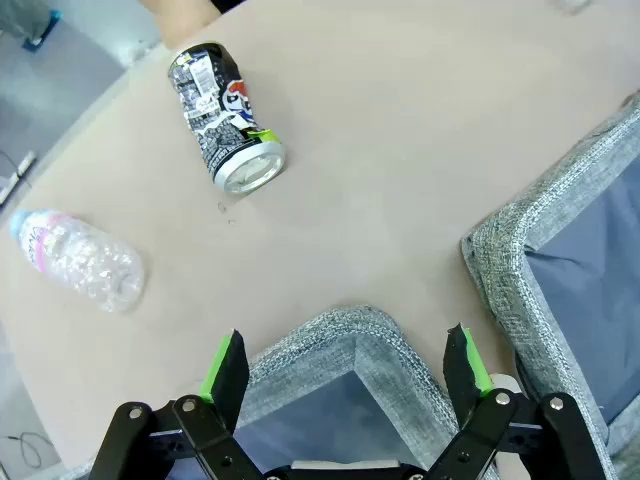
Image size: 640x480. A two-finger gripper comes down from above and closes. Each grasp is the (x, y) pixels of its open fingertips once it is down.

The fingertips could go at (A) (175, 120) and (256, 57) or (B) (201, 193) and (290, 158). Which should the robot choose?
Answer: A

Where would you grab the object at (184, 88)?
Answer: [[190, 143], [265, 95]]

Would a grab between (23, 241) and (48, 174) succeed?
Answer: No

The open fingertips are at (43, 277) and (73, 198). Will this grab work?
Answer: Yes

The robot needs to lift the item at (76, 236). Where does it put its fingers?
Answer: [[49, 280], [79, 206]]

